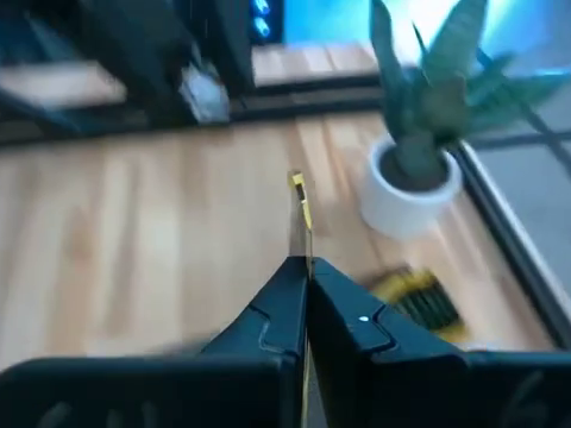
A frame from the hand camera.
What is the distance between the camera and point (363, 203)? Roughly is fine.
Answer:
roughly 45 cm
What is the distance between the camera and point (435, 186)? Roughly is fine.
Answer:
roughly 40 cm
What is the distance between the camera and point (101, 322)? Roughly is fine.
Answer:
roughly 38 cm
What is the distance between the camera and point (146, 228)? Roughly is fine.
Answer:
roughly 45 cm
